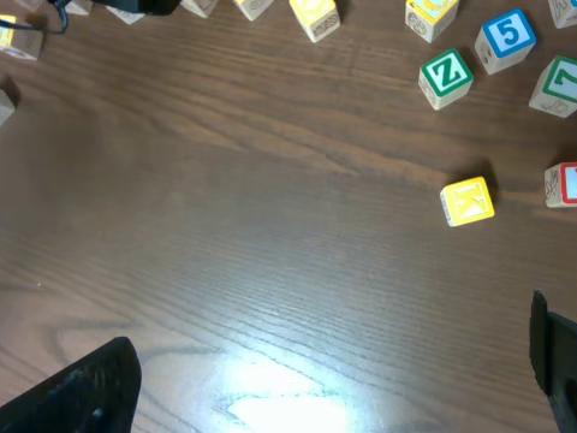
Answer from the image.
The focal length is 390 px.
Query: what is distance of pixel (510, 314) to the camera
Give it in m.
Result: 0.291 m
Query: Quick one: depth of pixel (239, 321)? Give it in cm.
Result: 35.2 cm
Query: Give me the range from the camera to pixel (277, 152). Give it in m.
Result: 0.350 m
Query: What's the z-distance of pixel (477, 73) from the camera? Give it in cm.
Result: 30.7 cm
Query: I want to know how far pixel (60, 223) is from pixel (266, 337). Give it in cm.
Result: 24.0 cm
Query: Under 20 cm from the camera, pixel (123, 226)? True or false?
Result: False
